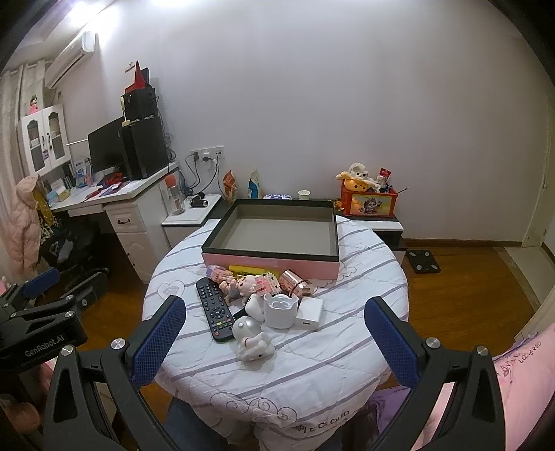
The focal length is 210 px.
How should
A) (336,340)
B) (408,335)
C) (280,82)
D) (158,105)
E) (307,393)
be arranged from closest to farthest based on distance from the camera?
1. (408,335)
2. (307,393)
3. (336,340)
4. (280,82)
5. (158,105)

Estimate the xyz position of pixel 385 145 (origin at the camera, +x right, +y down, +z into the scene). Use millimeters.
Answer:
(730, -600, 1160)

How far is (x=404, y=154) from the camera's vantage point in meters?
1.17

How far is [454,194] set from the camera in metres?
1.23

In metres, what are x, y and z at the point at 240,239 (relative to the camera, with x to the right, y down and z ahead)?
(-0.083, 0.004, 0.543)

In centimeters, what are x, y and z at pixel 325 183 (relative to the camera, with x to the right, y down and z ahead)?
(34.8, -36.5, 137.5)

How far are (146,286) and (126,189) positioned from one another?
759 mm

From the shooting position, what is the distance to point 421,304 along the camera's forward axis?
1.08 meters

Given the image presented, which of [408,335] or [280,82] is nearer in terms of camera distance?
[408,335]

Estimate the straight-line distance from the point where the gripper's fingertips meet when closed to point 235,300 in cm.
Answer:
28.4

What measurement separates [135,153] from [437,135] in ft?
6.50

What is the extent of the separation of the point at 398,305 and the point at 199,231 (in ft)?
1.75

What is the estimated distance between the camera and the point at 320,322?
0.33 metres

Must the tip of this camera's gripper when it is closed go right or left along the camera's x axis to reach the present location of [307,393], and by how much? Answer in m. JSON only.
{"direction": "right", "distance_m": 0.045}

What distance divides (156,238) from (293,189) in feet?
3.15

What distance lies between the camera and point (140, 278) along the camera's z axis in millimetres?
1361

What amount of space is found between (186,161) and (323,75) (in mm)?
1079

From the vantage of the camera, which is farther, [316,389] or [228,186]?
[228,186]

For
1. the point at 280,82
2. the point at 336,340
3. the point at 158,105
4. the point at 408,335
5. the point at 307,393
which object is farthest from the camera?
the point at 158,105

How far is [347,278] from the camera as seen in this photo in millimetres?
409

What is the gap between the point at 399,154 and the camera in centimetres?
117.5

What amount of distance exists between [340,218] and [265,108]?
3.120 ft

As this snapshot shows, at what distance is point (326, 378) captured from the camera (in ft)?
0.82

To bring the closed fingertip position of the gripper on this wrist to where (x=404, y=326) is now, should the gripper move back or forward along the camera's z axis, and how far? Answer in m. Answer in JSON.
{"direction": "back", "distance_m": 0.054}

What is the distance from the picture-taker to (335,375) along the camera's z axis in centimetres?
25.0

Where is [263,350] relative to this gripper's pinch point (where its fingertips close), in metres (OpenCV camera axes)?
(-0.015, 0.124, 0.145)

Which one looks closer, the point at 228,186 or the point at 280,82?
the point at 280,82
